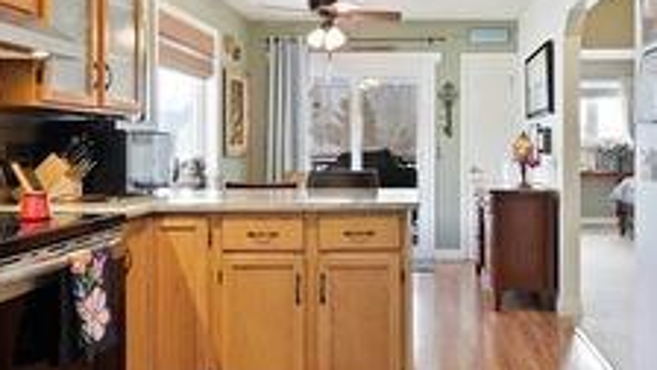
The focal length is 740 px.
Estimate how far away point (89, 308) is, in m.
2.34
